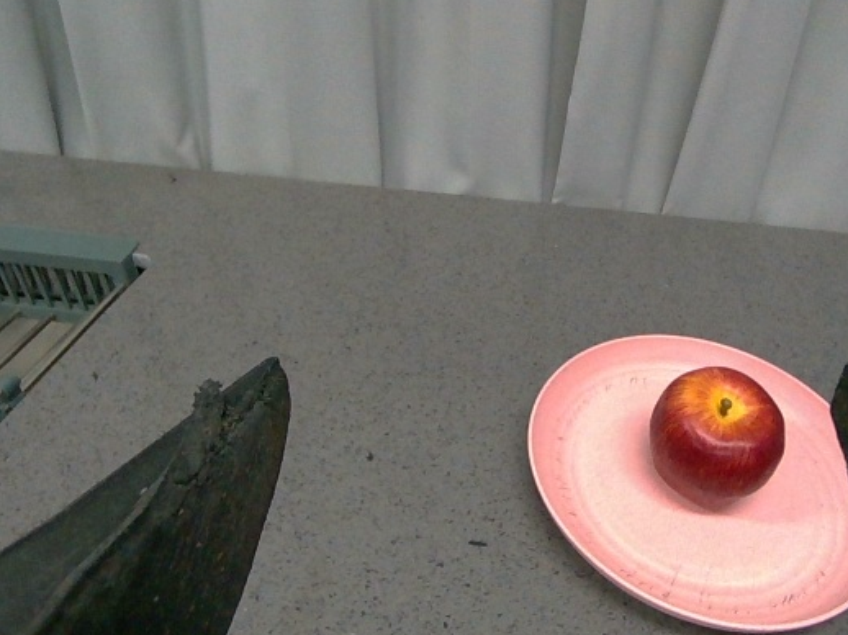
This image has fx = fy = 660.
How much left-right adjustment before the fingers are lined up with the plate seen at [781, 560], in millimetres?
right by 160

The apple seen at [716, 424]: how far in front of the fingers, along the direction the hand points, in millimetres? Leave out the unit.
207

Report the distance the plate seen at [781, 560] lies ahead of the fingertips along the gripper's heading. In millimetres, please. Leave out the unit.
166

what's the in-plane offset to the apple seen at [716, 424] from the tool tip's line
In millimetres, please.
right by 121; down by 208

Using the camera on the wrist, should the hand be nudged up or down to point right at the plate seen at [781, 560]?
down

